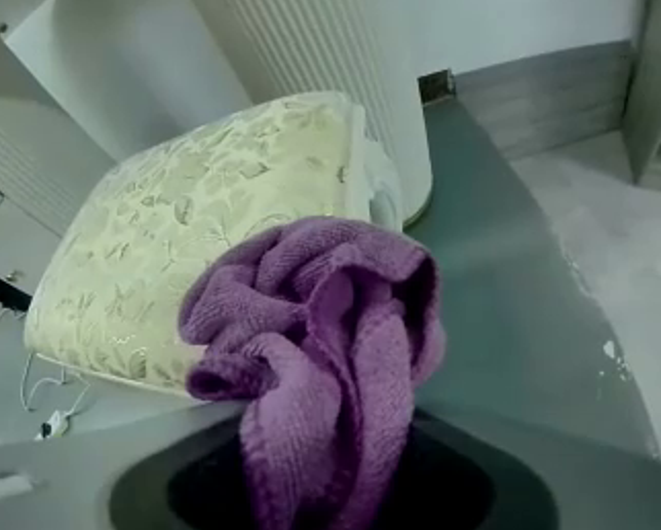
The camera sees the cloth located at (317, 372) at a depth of 0.09 m.
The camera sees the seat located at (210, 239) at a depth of 0.17 m.
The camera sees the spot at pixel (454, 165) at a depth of 0.67 m.
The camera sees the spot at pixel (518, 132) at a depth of 0.87 m.
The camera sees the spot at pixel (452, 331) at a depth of 0.50 m.
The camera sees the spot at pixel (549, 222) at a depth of 0.53 m.
